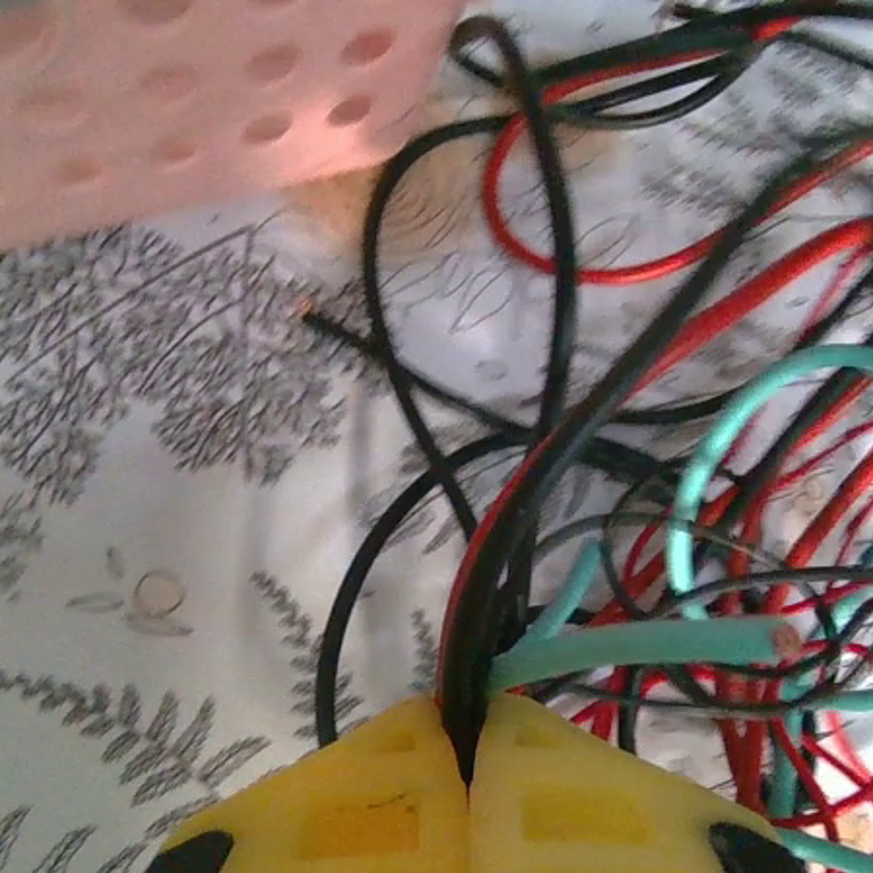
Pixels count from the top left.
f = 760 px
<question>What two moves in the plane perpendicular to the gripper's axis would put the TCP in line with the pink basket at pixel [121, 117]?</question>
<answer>It's 5.0 cm to the left and 7.0 cm up in the gripper's frame.</answer>
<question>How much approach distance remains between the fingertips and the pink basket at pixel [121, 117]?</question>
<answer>4.8 cm in the pointing direction.</answer>
